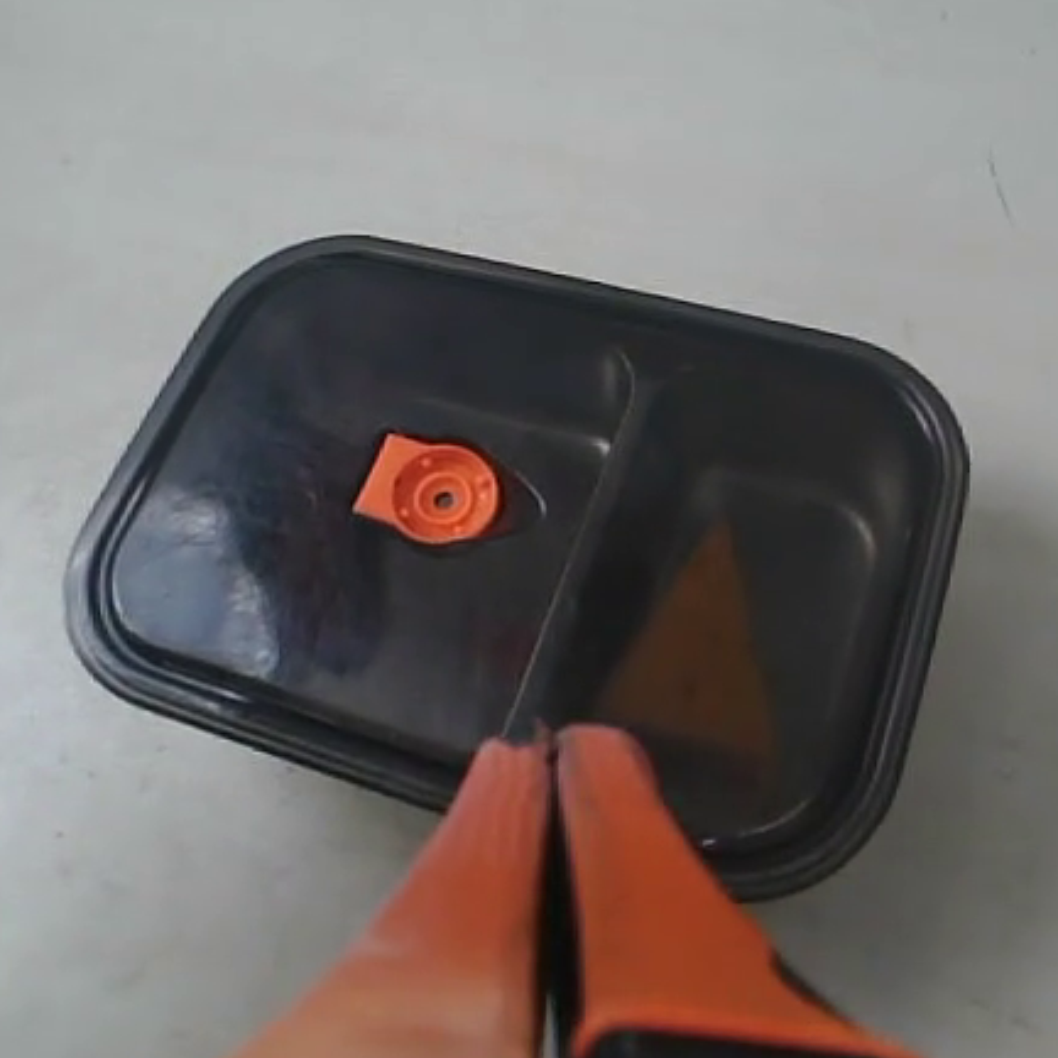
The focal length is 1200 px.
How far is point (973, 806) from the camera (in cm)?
33.3
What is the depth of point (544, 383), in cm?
33.6
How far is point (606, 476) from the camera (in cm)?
32.0
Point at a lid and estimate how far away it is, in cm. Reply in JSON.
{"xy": [432, 503], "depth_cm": 32.2}
